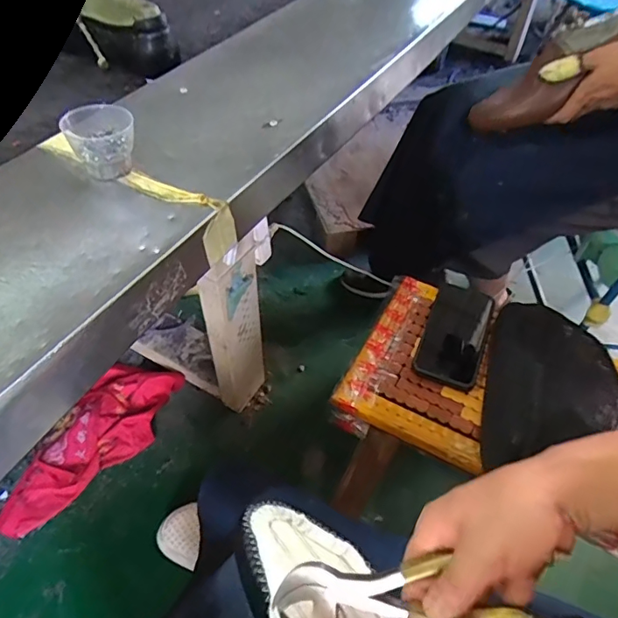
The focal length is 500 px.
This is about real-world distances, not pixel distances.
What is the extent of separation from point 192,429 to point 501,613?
0.857 metres

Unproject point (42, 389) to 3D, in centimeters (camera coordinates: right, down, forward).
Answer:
(-19.2, 5.8, 36.2)

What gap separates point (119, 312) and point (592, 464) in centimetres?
35.1

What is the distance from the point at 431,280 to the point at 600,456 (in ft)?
3.540

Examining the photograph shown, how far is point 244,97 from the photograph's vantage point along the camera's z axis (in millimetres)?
611

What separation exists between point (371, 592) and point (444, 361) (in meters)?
0.988

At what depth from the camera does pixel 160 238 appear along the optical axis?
0.435 meters

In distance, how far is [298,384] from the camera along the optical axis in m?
1.181

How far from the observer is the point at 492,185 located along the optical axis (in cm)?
81.6

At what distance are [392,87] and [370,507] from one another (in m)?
0.750

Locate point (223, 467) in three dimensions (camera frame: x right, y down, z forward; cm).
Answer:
(-18.1, 33.6, 106.8)

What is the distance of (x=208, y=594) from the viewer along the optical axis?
1.604ft

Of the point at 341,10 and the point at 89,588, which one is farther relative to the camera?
the point at 89,588

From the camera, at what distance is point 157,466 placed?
104.2 cm

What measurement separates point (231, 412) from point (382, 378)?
0.552 metres

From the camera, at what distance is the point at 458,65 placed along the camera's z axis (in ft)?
8.298

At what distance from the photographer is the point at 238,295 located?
82.1 cm

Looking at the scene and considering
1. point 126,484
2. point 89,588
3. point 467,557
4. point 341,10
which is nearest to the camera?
point 467,557

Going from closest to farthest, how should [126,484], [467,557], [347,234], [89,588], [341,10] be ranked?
[467,557]
[341,10]
[89,588]
[126,484]
[347,234]

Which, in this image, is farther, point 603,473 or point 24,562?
point 24,562

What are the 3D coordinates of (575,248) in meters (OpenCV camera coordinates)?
(0.611, -0.139, 1.152)

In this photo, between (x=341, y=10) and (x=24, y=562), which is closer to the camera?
(x=341, y=10)

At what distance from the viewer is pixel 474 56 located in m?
2.571
